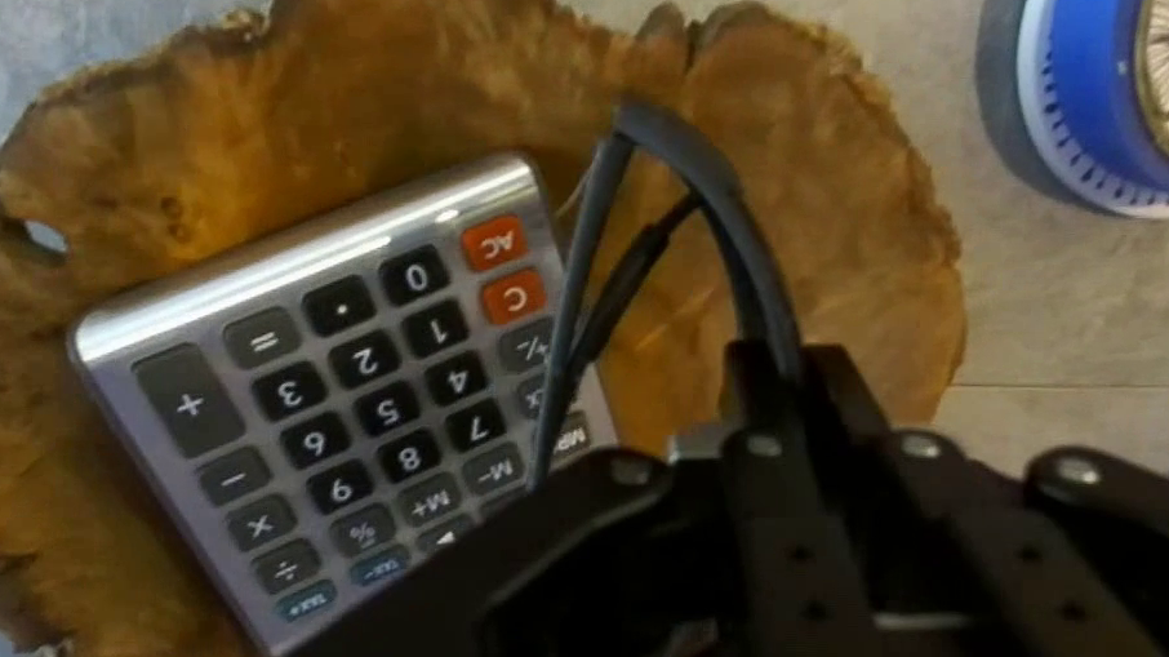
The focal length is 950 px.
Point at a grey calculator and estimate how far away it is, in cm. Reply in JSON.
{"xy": [315, 373], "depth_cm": 22.2}
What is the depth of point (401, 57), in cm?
20.2
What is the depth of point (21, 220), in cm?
18.9
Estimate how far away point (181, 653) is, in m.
0.234
